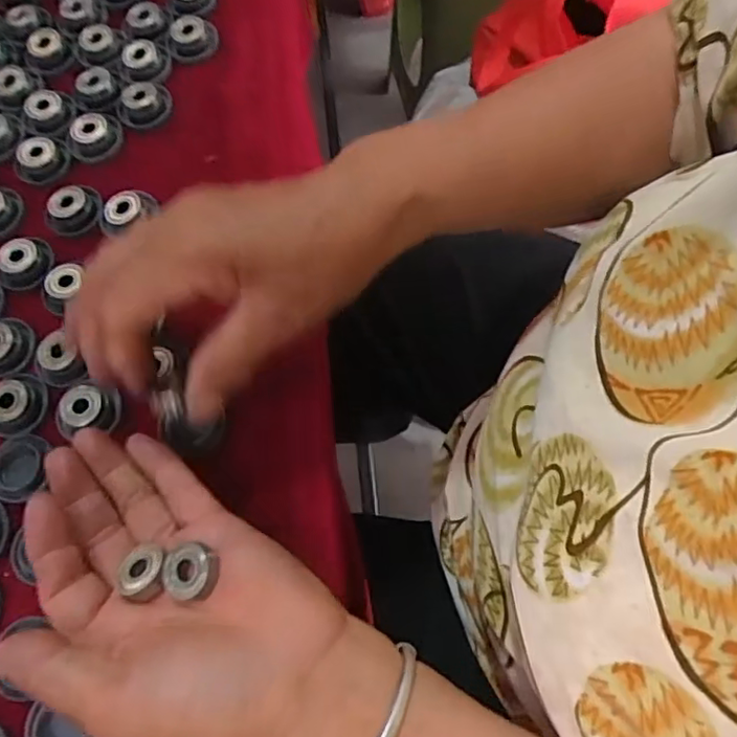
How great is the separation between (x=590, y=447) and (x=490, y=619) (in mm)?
115

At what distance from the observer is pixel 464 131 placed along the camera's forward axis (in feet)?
0.854

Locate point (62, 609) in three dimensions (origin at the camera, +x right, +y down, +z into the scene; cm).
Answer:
(-11.9, 9.4, 24.2)

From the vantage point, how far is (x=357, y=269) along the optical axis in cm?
25.1

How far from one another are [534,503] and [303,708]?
0.114m

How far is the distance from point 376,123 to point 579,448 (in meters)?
1.289

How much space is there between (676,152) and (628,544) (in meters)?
0.198

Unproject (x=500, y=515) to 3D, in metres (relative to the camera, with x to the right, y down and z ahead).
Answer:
(0.061, 0.067, 0.285)

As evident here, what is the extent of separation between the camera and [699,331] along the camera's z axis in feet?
0.705

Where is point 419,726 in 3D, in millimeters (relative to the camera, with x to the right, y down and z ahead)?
(18, 125, 217)

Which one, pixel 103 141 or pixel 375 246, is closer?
pixel 375 246

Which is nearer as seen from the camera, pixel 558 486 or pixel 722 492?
pixel 722 492

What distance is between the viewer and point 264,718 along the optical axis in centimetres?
19.9

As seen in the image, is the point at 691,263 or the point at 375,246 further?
the point at 375,246

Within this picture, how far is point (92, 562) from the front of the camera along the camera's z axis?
0.261 m

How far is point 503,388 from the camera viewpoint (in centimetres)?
33.0

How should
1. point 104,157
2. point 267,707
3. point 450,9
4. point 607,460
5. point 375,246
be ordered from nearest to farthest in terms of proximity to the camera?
point 267,707
point 607,460
point 375,246
point 104,157
point 450,9

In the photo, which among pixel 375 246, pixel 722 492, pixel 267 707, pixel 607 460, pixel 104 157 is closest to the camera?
pixel 722 492

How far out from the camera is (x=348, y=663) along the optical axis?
21.9 centimetres

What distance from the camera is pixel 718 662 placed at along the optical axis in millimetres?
172

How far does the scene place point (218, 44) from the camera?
407 mm

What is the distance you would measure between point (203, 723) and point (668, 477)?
167 millimetres
